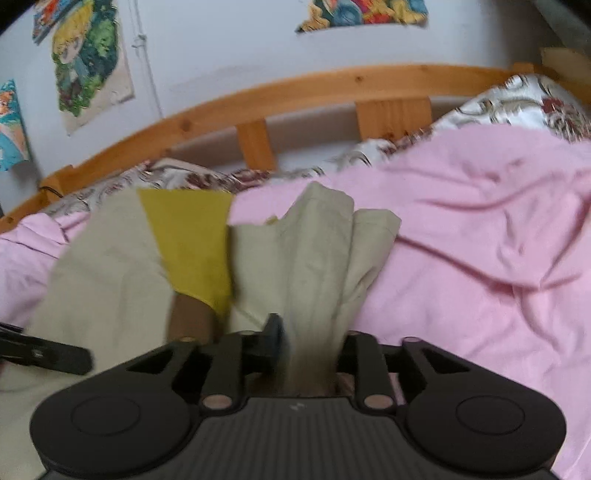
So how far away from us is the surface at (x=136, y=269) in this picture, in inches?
Close to 5.7 inches.

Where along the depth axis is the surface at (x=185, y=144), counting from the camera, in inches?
About 16.9 inches from the camera.

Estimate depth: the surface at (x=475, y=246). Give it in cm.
It's roughly 17.3 centimeters from the lens.

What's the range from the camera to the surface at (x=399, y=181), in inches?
10.4 inches from the camera.

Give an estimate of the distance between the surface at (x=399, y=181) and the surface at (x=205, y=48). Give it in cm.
About 42.1 centimeters apart.

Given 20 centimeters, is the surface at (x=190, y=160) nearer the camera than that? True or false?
false

